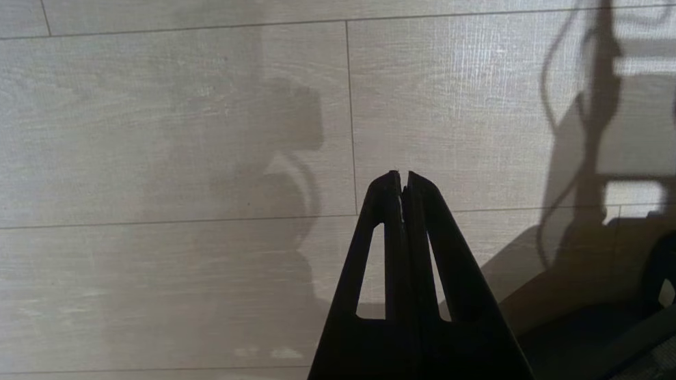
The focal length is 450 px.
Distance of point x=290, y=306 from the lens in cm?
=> 51.9 cm
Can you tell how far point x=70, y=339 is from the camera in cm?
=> 55.8 cm
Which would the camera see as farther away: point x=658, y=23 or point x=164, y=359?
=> point x=164, y=359
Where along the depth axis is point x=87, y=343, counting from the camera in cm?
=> 55.8 cm
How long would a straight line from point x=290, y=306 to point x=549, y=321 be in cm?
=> 30.3 cm
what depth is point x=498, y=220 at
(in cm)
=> 46.9 cm
